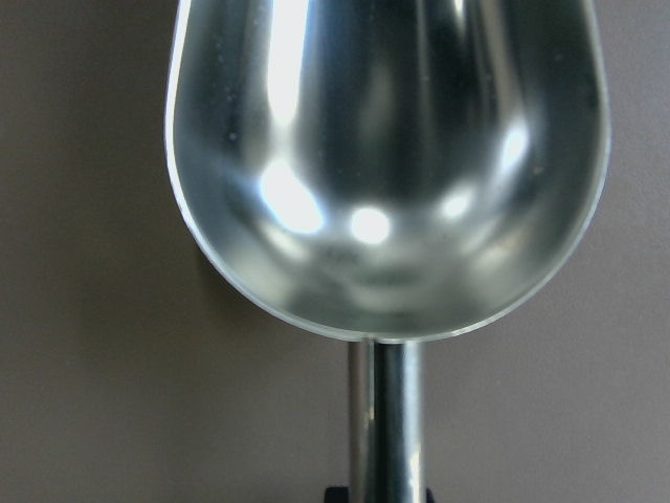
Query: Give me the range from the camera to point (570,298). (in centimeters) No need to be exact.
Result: Estimated at 16 cm.
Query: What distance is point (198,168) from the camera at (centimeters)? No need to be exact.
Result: Estimated at 11 cm.
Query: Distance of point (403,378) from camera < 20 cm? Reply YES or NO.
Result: YES
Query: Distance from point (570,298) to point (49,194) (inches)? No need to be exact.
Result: It comes to 7 in.
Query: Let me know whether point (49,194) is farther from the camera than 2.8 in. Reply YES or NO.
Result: YES
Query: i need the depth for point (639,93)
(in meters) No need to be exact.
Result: Depth: 0.15 m.
